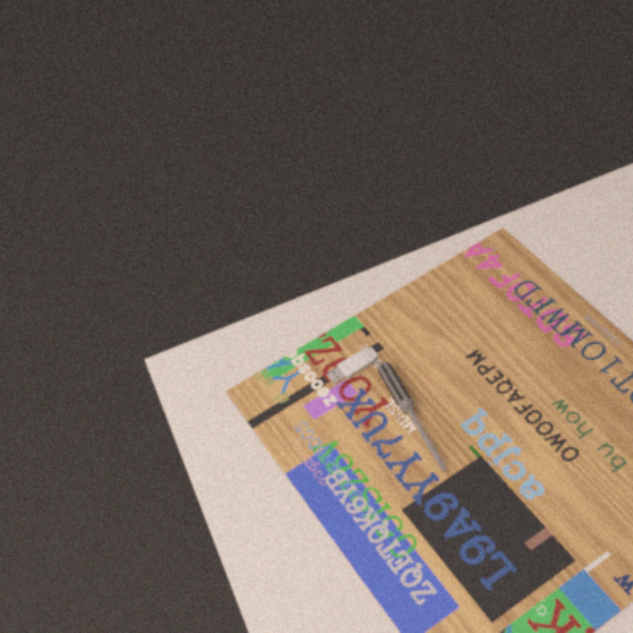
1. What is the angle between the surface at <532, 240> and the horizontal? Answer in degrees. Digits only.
2
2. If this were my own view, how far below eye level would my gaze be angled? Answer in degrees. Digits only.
51
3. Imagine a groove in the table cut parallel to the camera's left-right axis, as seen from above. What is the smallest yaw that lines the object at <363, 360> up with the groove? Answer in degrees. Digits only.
33
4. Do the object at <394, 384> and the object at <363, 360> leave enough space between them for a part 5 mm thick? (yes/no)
yes
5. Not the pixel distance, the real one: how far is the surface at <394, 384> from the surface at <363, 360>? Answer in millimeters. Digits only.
41
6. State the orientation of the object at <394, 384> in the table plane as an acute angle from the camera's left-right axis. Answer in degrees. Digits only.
67
